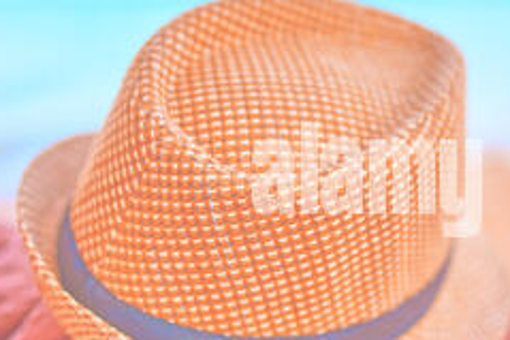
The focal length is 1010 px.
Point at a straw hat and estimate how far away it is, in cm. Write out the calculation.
Position in the image: (278, 268)
Opposite edges: (60, 144), (508, 311)
Size in pixels = sqrt((508 - 60)**2 + (311 - 144)**2) = 478 px
Actual size ~ 24.4 cm
Depth = focal length * actual size / size in pixels = 1010 * 24.4 / 478 = 51.6 cm
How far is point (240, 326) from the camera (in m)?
0.509
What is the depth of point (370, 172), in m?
0.500
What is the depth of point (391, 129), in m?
0.525
